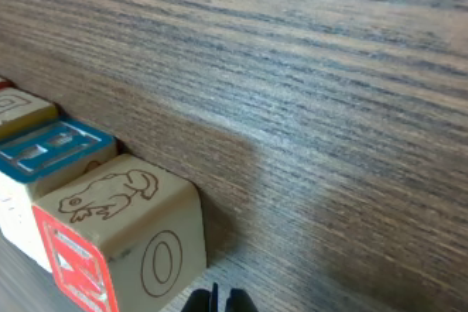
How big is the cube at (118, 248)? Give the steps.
Physical span ≈ 4.4 cm
Opposite edges: (55, 282), (199, 205)
Span in pixels = √((199 - 55)² + (282 - 205)²) = 163 px
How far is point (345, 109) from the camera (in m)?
0.078
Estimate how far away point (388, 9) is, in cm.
6.6
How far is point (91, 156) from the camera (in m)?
0.125
